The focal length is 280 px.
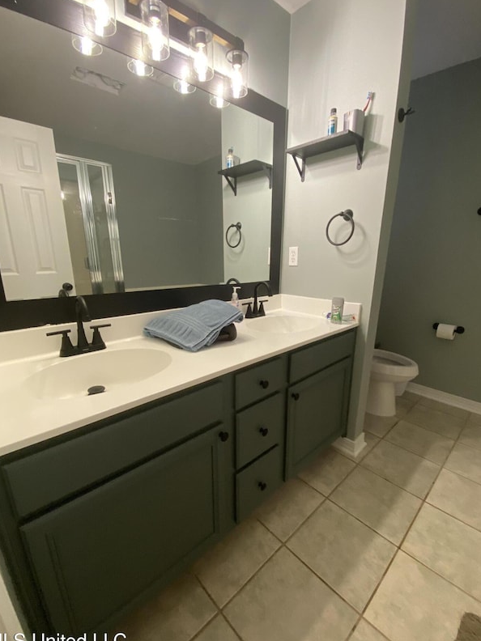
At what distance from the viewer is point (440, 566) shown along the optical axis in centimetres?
106

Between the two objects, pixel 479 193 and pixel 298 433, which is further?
pixel 479 193

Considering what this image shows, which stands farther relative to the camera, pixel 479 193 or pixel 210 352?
pixel 479 193

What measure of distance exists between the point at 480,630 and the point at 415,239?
2258 millimetres

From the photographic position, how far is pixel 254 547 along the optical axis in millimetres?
1148

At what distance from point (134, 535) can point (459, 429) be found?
2.17m

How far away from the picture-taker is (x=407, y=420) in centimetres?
202

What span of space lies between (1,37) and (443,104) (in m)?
2.57

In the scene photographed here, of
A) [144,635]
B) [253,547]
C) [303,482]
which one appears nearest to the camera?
[144,635]

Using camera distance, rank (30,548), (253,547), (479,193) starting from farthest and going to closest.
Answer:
(479,193) > (253,547) > (30,548)

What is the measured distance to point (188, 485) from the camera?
877 mm

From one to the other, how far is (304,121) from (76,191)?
1.30 m

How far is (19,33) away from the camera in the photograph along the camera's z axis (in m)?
0.93

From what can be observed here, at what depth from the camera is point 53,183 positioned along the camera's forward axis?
3.41 ft

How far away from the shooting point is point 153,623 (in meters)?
0.91

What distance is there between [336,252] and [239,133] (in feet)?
2.83

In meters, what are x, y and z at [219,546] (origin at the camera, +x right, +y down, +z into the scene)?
(-0.09, 0.96, 1.16)

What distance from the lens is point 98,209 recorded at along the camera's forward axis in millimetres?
1135

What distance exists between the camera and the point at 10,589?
1.96ft

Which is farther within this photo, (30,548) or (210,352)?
(210,352)

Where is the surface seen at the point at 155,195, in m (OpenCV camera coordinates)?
(-0.39, -0.57, 1.28)

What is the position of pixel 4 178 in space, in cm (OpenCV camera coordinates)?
(-79, -47, 95)

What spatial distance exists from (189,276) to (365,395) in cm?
126
